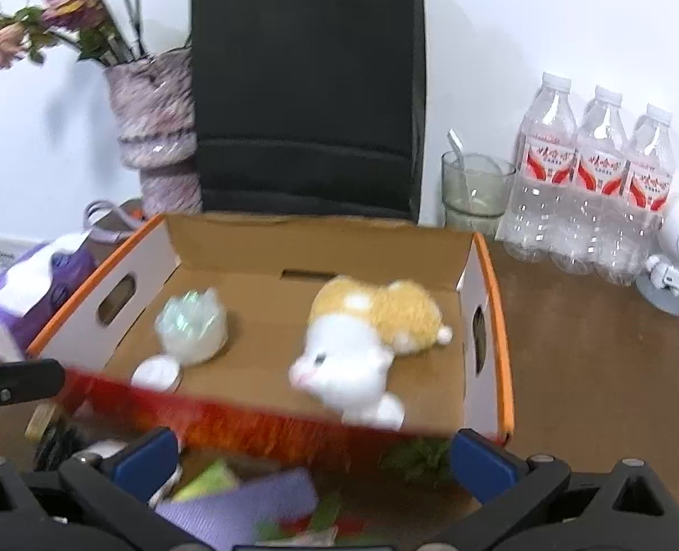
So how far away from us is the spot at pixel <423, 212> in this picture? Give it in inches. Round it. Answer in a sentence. The distance between the lens and the spot at pixel <423, 212> is 22 in.
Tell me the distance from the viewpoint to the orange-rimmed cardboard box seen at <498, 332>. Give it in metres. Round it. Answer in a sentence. The range from the camera to the orange-rimmed cardboard box seen at <498, 332> is 0.26 m.
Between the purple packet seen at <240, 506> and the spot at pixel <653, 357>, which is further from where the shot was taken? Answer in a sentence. Checking the spot at pixel <653, 357> against the purple packet seen at <240, 506>, the farther from the camera turns out to be the spot at pixel <653, 357>.
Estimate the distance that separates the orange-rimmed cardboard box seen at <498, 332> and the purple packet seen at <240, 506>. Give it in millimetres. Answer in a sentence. The 3D distance between the orange-rimmed cardboard box seen at <498, 332> and the purple packet seen at <240, 506> comes to 195 mm.
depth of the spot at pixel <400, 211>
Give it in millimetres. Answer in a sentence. The distance from the camera to the spot at pixel <400, 211> is 439 mm.
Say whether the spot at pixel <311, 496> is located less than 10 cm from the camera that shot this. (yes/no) No
